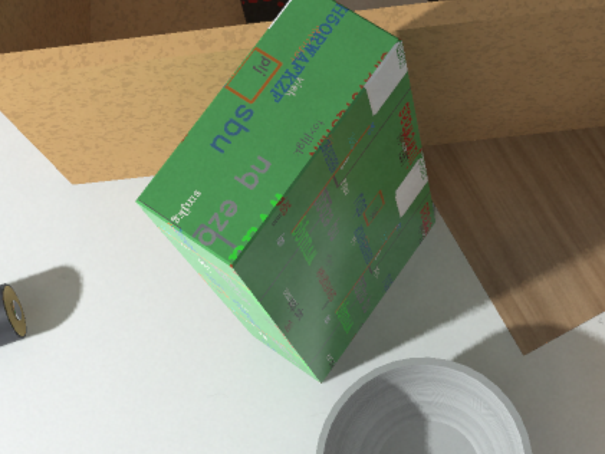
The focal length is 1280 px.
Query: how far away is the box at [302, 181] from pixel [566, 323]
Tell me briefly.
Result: Approximately 20.2 centimetres.
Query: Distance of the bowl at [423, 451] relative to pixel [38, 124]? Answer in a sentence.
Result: The distance is about 20.9 centimetres.
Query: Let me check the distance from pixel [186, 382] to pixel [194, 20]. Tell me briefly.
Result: Estimated: 17.3 centimetres.
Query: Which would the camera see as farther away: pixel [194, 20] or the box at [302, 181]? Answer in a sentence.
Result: Pixel [194, 20] is deeper.
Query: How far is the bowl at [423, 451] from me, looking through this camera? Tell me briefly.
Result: About 53.7 centimetres from the camera.
